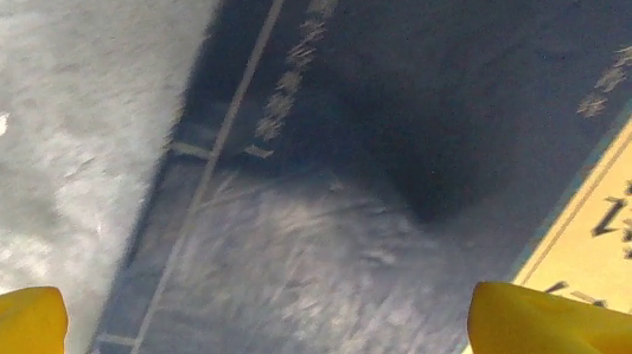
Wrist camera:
The cover near (383, 148): how do the jaws need to move on all three axes to get there? No need to be exact.
Answer:
right: 0.02 meters / up: 0.03 meters / forward: 0.02 meters
